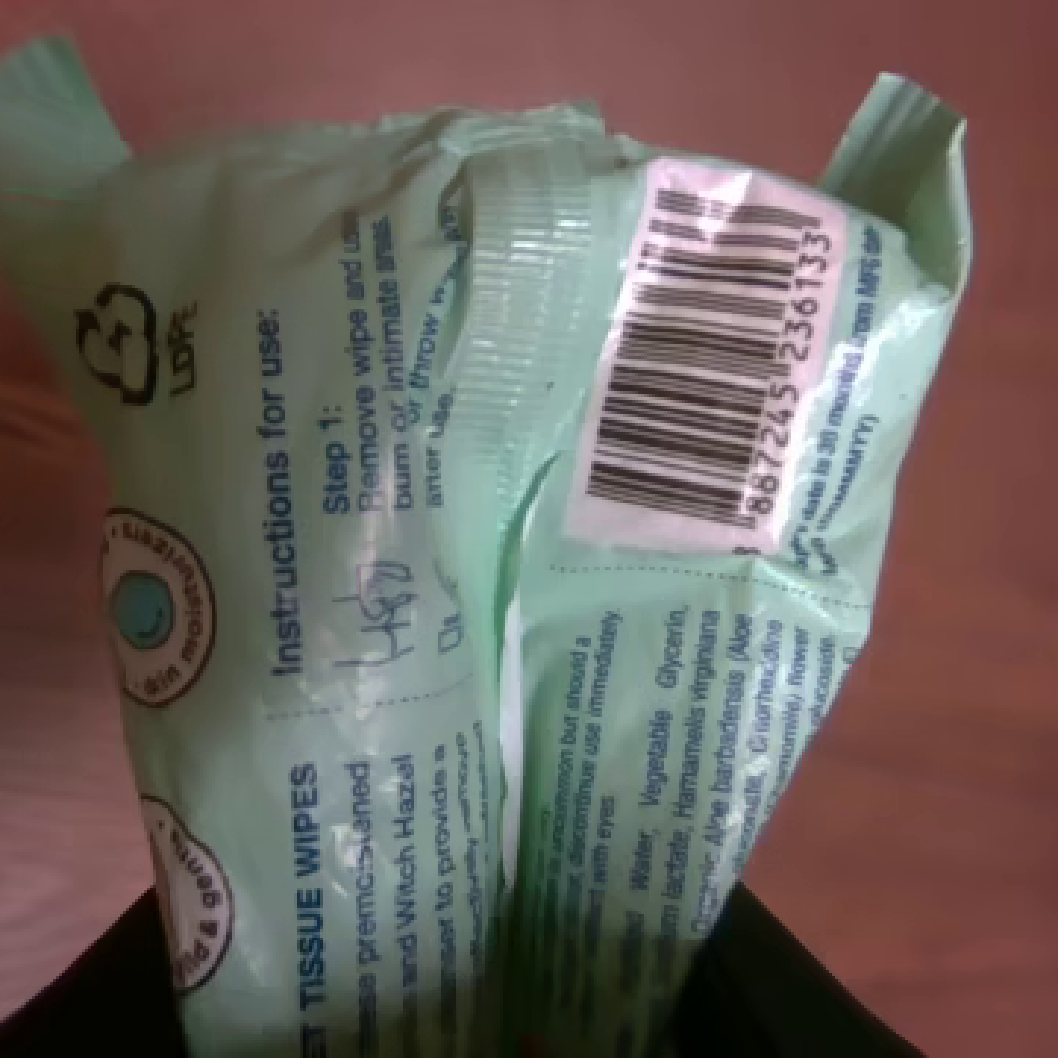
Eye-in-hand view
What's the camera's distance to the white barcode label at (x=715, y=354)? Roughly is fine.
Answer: 68 mm
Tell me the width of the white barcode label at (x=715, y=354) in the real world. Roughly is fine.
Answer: 15 mm
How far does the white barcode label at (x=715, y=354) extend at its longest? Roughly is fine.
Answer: 27 mm
